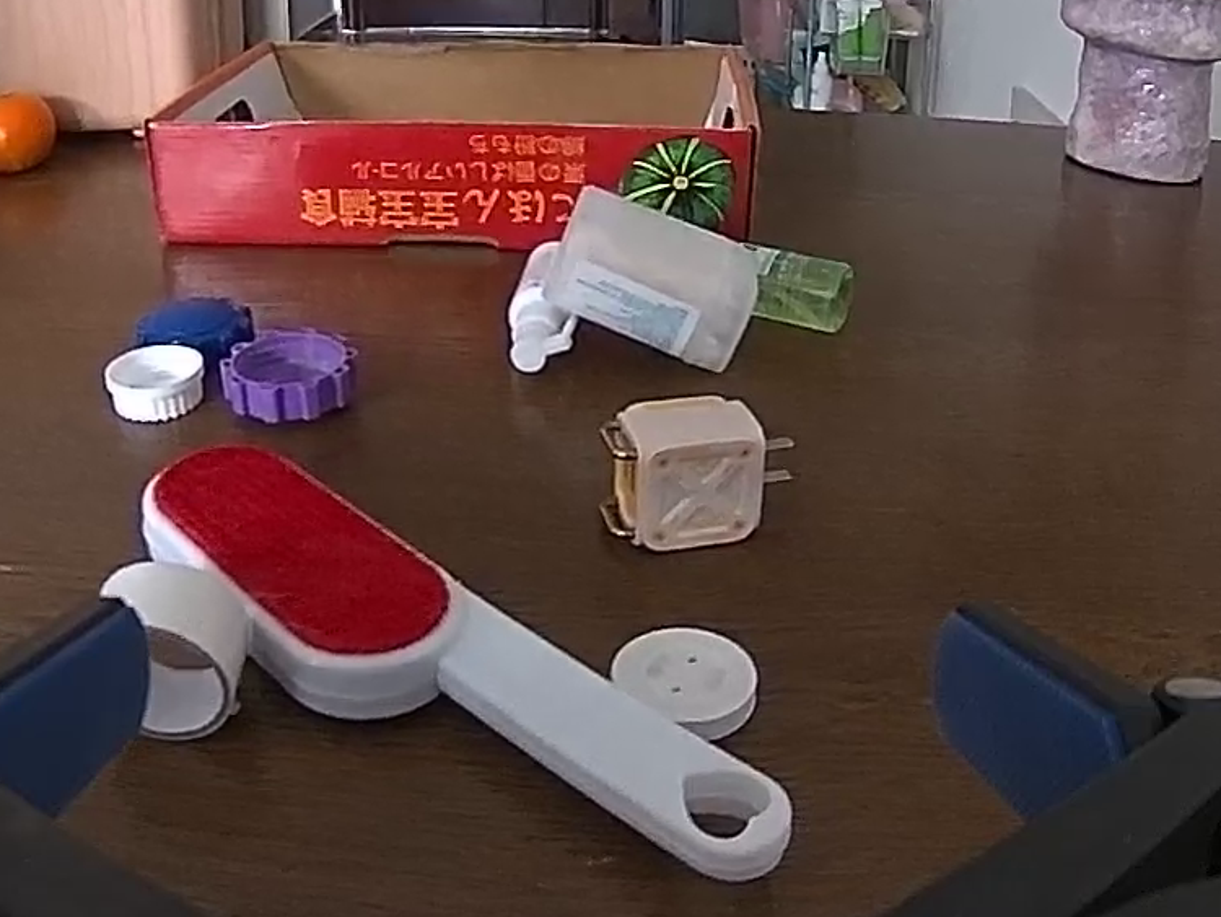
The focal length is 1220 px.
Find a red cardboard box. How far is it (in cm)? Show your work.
Position in the image: (474, 137)
Edges: (147, 144), (756, 144)
Span in pixels = 756 − 147 = 609 px
Physical span ≈ 32.5 cm
Depth = focal length × physical span / span in pixels = 1220 × 32.5 / 609 = 65.1 cm
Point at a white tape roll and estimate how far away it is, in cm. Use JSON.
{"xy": [194, 614], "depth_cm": 30.0}
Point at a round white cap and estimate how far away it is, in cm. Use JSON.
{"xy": [691, 673], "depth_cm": 32.6}
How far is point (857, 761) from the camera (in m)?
0.303
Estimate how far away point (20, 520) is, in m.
0.407
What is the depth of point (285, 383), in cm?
46.2
